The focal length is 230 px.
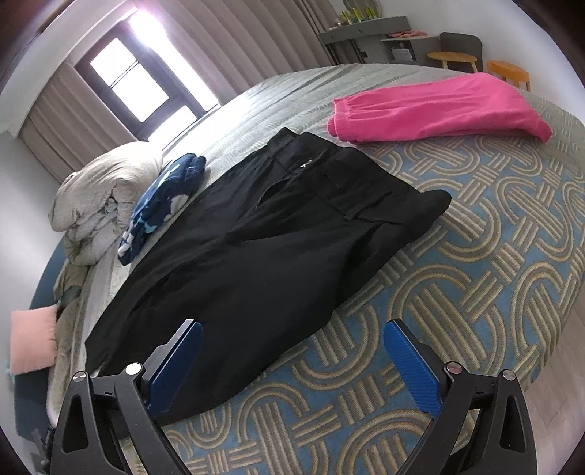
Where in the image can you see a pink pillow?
[31,339]

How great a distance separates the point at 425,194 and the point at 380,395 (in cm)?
13.9

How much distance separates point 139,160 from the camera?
793 millimetres

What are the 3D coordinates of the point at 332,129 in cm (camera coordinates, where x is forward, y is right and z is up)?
(25.2, 5.1, 16.1)

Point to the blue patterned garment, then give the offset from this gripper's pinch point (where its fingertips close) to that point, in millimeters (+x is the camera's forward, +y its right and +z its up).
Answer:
[160, 204], offset (325, -312, 154)

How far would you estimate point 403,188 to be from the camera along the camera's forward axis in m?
0.18

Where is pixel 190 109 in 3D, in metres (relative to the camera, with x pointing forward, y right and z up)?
(1.811, -1.072, 1.515)

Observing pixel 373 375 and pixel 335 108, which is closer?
pixel 373 375

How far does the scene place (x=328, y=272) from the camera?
0.462 ft

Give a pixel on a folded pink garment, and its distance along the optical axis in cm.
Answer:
(434, 107), 18.8 cm

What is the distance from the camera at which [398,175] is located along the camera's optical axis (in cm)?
20.1

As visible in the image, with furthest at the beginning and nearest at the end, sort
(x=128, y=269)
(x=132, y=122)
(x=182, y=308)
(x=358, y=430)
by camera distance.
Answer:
(x=132, y=122) → (x=128, y=269) → (x=182, y=308) → (x=358, y=430)

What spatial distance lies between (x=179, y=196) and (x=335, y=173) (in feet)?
1.28

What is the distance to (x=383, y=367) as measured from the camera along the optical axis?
0.377 feet

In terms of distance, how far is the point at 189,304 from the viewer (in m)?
0.22

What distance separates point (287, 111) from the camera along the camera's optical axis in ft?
1.64

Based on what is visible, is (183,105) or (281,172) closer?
(281,172)

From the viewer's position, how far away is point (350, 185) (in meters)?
0.20

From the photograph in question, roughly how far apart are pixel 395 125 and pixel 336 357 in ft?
0.81

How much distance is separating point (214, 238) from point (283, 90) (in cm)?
73.2
